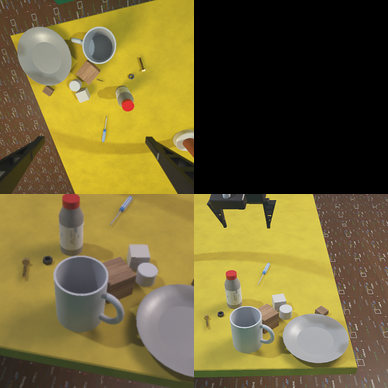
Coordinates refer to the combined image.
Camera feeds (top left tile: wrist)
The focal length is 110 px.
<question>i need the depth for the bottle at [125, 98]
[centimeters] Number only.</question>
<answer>28.4</answer>
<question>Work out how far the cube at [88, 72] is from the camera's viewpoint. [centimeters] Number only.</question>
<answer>31.0</answer>
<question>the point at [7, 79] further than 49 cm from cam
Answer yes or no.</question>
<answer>Yes.</answer>
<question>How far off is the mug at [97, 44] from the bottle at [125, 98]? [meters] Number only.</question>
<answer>0.178</answer>
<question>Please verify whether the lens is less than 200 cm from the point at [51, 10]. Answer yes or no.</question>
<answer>Yes.</answer>
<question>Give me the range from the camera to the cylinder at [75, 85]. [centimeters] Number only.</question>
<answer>35.1</answer>
